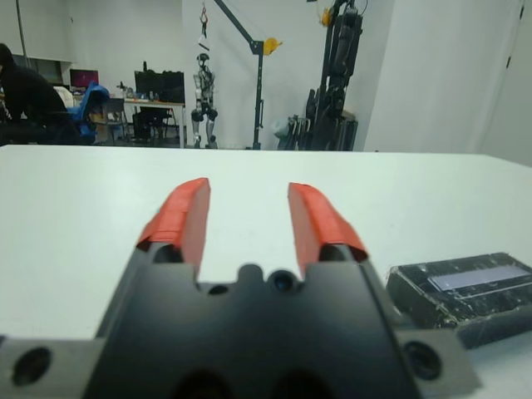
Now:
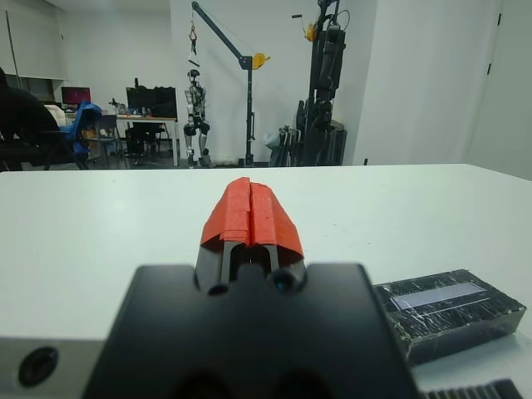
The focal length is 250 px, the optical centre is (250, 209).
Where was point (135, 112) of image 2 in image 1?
[142, 97]
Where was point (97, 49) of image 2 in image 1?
[106, 31]
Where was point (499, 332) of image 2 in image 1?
out of view
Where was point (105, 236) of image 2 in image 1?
[110, 208]
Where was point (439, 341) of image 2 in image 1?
[486, 325]
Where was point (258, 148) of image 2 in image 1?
[266, 137]
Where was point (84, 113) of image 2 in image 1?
[92, 94]
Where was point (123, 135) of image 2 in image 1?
[130, 120]
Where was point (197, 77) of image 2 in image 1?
[206, 61]
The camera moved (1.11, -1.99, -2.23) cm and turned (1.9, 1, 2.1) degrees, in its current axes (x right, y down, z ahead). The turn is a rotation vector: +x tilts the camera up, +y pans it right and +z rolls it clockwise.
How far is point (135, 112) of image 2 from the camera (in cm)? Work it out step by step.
In image 1: (142, 97)
Lens distortion: small
Without the rotation = (142, 97) rotated by (-1.9, -1, -2.1) degrees = (134, 110)
Shift in y = 110 - 112 = -2 px, too small to triangulate
Depth ~ 308.4 cm
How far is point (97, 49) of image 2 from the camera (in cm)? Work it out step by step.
In image 1: (106, 31)
Lens distortion: small
Without the rotation = (106, 31) rotated by (-1.9, -1, -2.1) degrees = (97, 47)
Shift in y = 47 - 49 = -2 px, too small to triangulate
Depth ~ 316.0 cm
